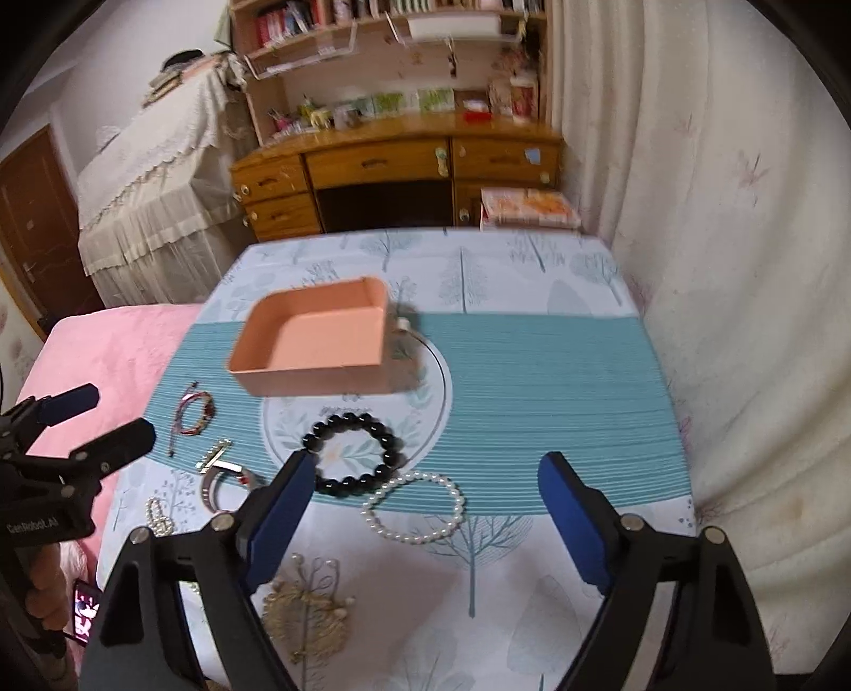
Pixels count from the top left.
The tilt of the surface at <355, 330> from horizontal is 2°.
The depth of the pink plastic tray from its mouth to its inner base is 44 millimeters.
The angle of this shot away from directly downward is 41°.
